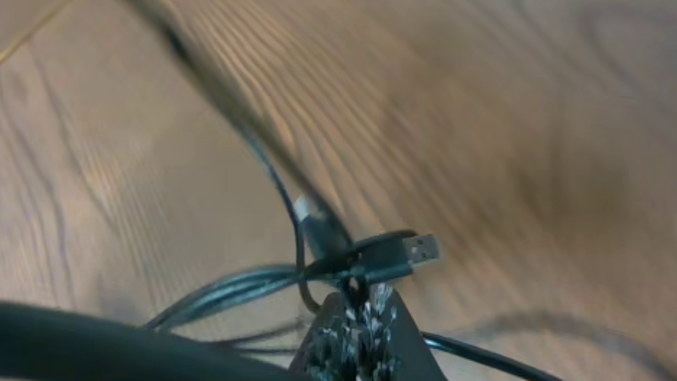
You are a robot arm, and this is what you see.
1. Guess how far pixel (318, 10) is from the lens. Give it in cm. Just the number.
48.0
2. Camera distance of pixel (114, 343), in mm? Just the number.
56
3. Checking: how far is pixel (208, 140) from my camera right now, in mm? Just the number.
472
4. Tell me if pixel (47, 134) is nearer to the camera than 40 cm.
no
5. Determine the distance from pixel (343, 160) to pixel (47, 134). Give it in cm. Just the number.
41.4
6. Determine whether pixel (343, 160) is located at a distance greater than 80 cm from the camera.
no
